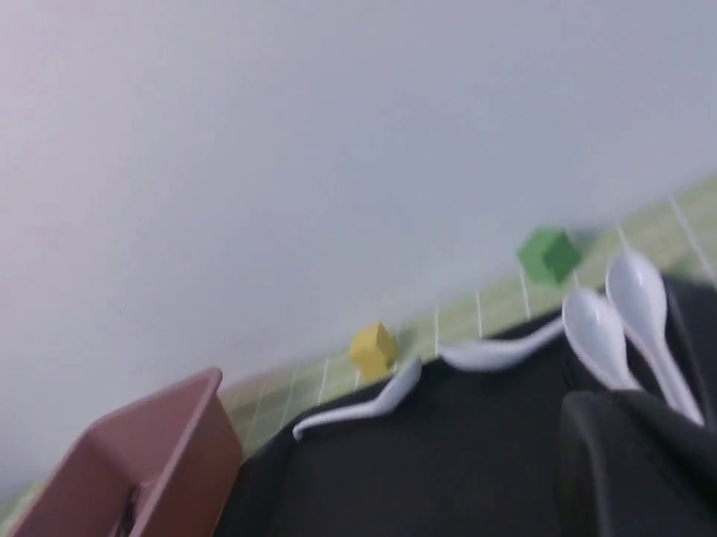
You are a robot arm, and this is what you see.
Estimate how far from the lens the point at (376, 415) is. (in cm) Roughly 62.9 cm.
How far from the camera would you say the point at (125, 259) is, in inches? I'd estimate 28.8 in.
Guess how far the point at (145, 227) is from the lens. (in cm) The point at (145, 227) sits about 70.4 cm away.
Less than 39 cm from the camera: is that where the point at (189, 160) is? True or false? False.
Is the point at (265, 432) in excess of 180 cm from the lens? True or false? False.
